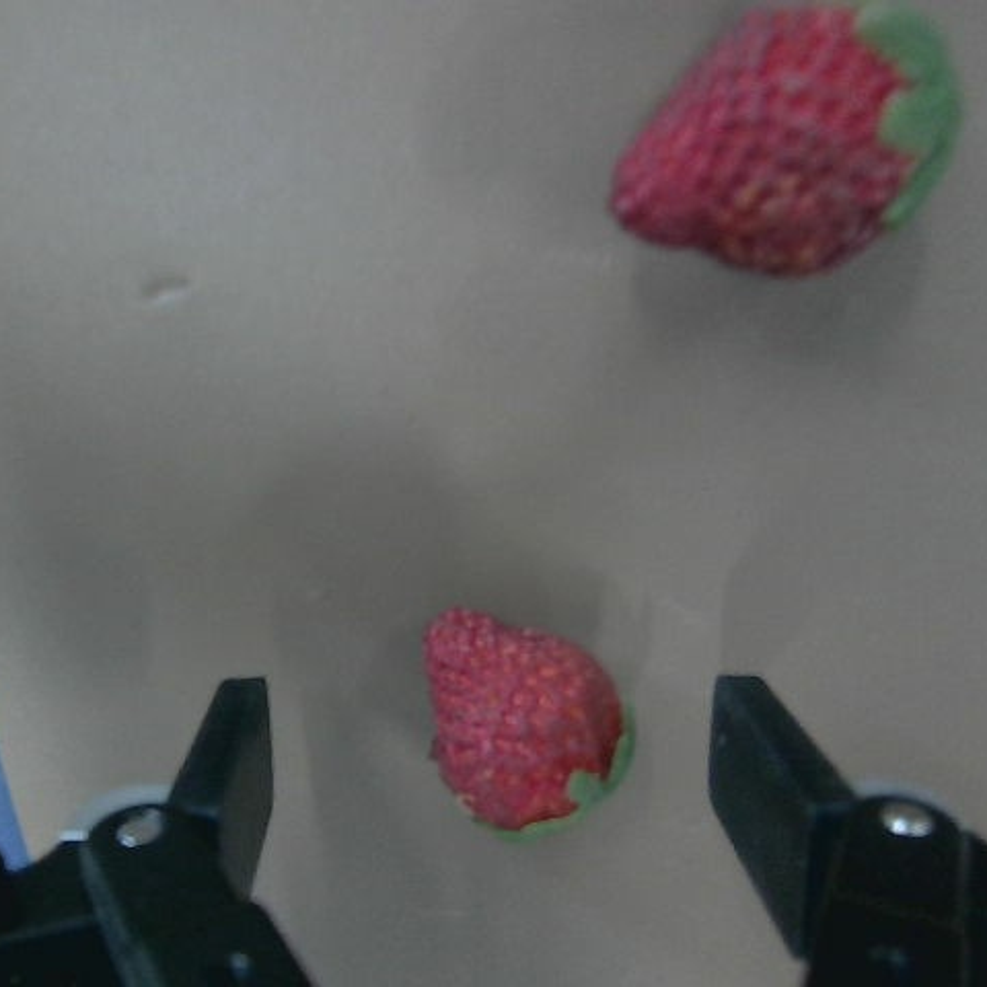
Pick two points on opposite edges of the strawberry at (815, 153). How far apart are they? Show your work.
True size: about 3.0 cm
Opposite edges: (698, 64), (904, 221)
Size in the image = sqrt((904 - 698)^2 + (221 - 64)^2) = 259 px
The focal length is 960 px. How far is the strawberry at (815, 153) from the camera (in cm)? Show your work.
Distance from the camera = focal length * true size / size in the image = 960 * 3.0 / 259 = 11.1 cm
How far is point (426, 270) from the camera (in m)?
0.139
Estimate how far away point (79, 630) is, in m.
0.165
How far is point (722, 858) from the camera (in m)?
0.184
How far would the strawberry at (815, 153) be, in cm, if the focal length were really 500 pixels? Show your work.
Distance from the camera = focal length * true size / size in the image = 500 * 3.0 / 259 = 5.8 cm
